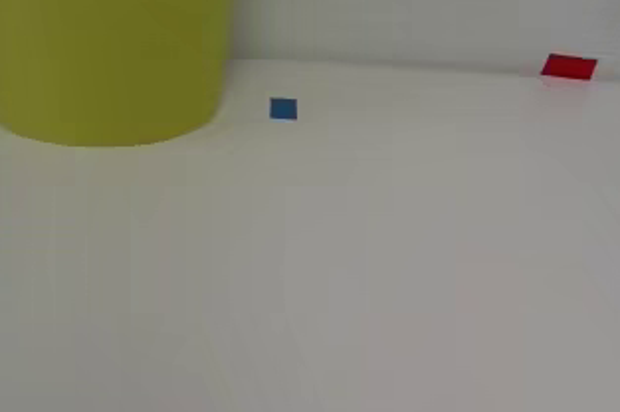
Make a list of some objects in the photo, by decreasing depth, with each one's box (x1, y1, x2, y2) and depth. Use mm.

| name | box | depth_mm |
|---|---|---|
| red square | [543, 53, 598, 81] | 649 |
| blue square | [269, 97, 297, 121] | 550 |

